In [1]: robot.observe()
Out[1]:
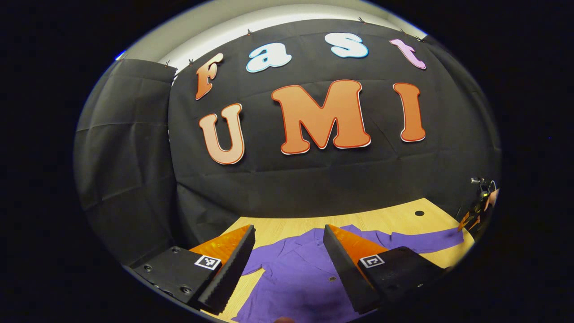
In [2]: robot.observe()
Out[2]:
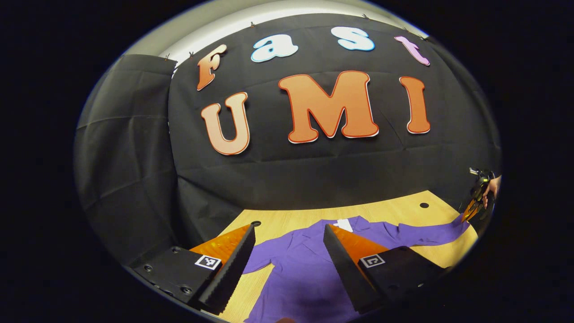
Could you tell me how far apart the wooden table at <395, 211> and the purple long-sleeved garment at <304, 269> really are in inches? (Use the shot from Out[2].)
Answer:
They're about 20.6 in apart.
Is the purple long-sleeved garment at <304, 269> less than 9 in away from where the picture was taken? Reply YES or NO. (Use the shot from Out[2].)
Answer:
NO
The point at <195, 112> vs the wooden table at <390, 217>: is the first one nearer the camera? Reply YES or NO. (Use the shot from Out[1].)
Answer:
NO
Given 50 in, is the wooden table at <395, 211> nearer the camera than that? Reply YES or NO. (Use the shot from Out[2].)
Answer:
YES
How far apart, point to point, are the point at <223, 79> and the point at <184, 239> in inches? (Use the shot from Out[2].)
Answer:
Roughly 47.8 in.
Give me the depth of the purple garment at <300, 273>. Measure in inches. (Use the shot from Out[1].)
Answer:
It's roughly 13.0 in from the lens.
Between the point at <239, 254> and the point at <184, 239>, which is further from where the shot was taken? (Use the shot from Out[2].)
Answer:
The point at <184, 239>, it's more distant.
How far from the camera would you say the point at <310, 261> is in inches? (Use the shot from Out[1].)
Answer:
About 15.2 in from the camera.
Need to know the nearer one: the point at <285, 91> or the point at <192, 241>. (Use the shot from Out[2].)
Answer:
Looks like the point at <285, 91>.
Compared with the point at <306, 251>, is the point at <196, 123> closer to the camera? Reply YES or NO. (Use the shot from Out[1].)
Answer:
NO
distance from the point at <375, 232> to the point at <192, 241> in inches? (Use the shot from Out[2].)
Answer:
46.3 in
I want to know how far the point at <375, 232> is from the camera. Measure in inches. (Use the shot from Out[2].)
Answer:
16.6 in or so.
